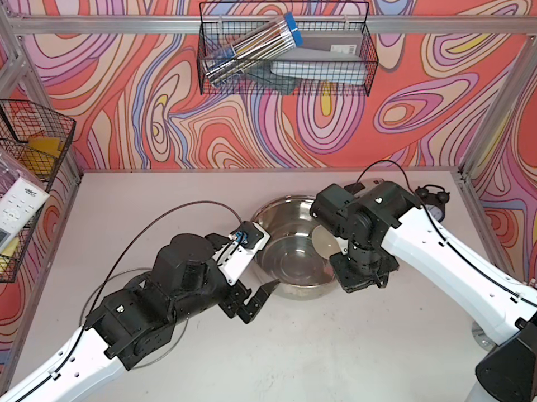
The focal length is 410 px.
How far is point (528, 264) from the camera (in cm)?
100.3
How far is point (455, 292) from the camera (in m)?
0.493
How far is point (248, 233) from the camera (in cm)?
57.0
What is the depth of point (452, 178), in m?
1.217
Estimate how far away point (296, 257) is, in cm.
104.6
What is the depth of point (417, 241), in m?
0.510
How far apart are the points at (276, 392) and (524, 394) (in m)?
0.484
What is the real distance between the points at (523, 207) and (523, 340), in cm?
71.4
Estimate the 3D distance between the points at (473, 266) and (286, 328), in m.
0.516
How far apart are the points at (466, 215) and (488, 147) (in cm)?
21.6
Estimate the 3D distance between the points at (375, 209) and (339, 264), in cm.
19.1
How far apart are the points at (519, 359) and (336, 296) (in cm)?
53.7
